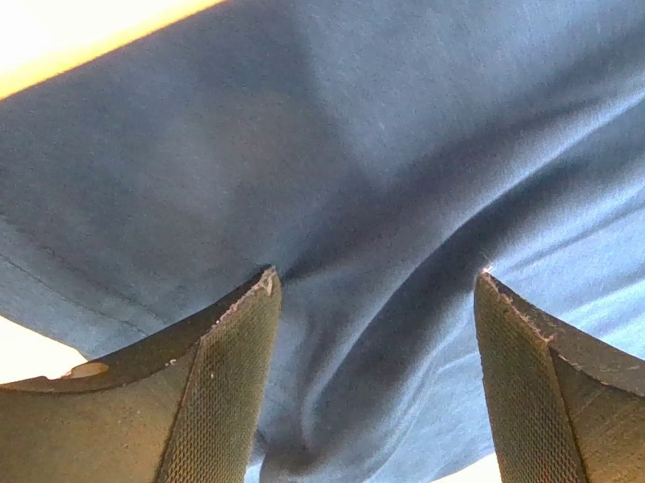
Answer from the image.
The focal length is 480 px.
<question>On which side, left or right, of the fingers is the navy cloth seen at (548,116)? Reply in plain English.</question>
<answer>Relative to the gripper, the navy cloth seen at (548,116) is on the right.</answer>
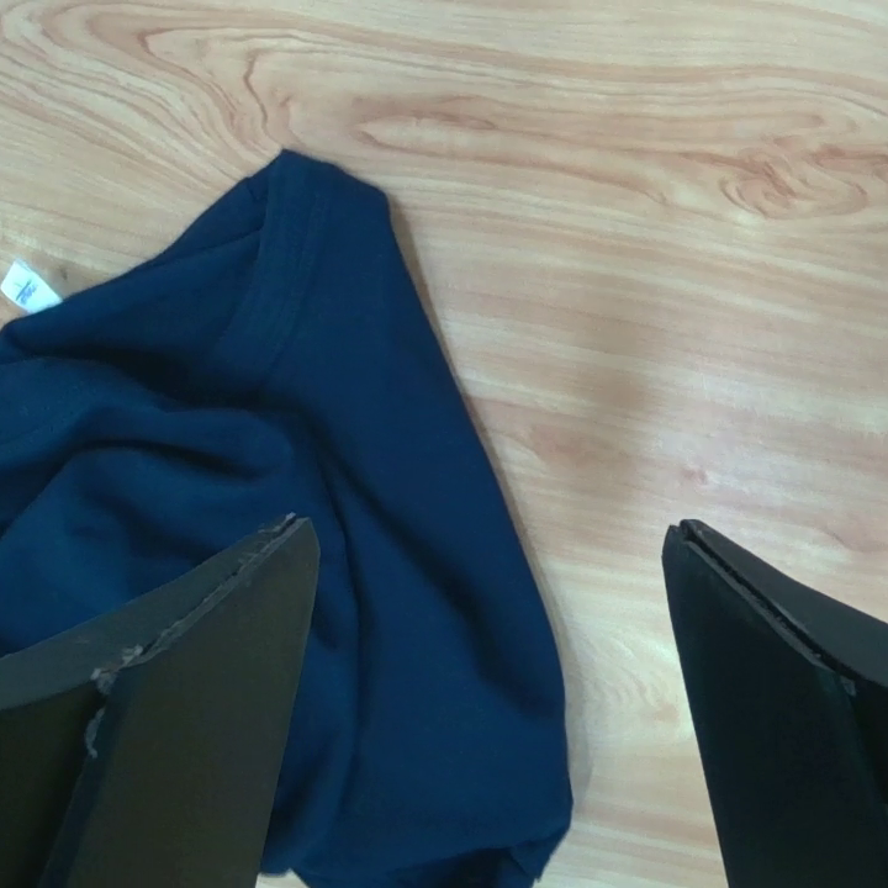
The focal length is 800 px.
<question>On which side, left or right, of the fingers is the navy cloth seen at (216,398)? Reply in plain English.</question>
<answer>Relative to the gripper, the navy cloth seen at (216,398) is on the left.</answer>
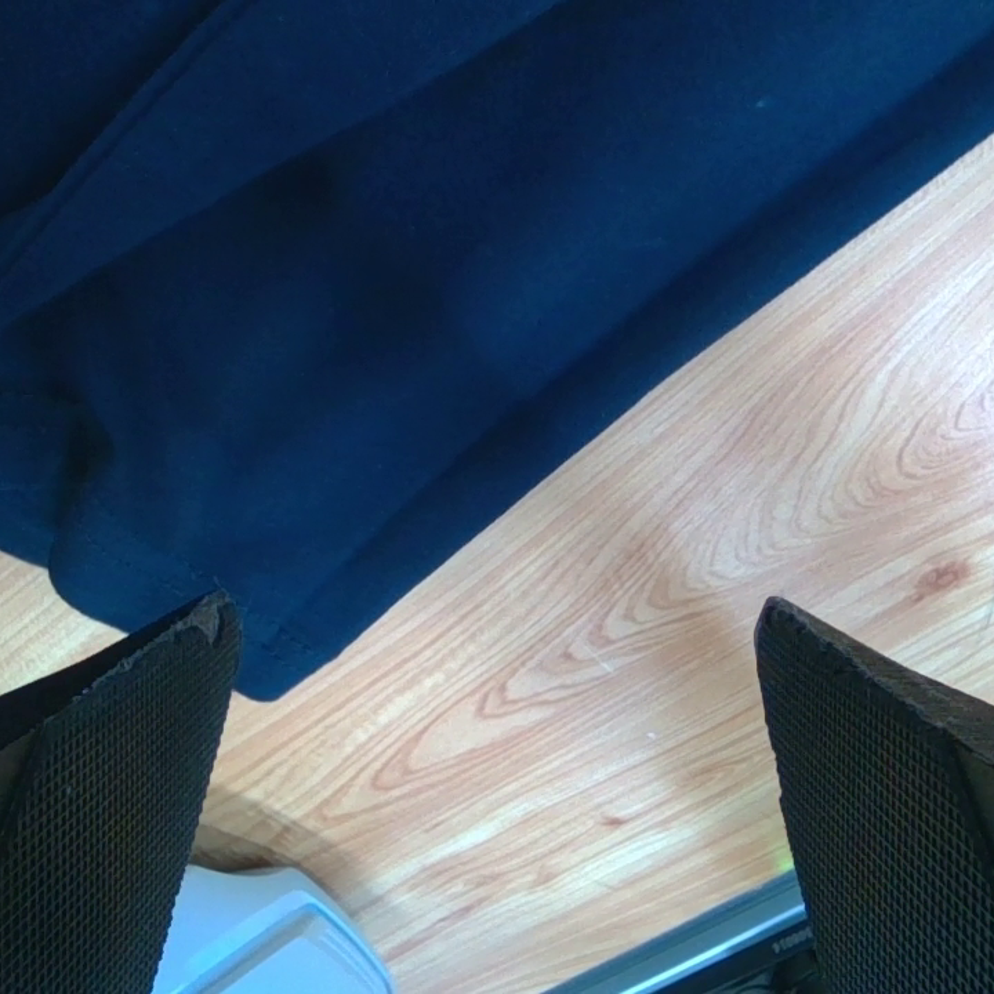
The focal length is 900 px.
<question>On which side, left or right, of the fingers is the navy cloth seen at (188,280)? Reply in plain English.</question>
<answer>Relative to the gripper, the navy cloth seen at (188,280) is on the left.</answer>
